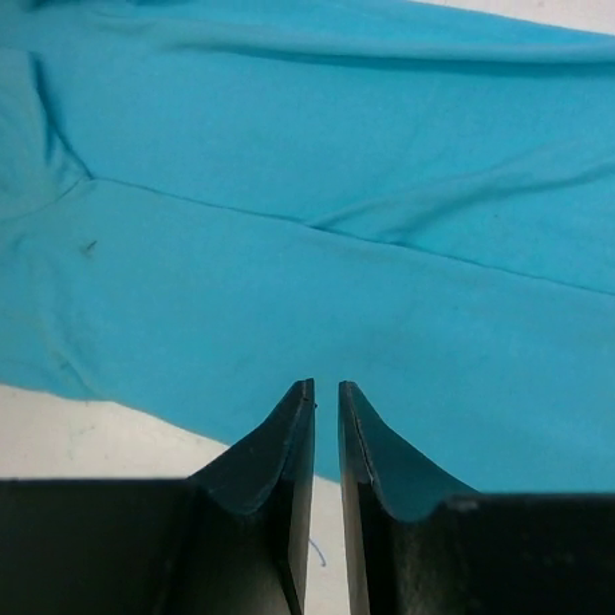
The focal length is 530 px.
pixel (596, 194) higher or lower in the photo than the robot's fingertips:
higher
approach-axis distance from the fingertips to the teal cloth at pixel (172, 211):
6.8 in
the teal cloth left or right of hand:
left
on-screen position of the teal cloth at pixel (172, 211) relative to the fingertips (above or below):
above
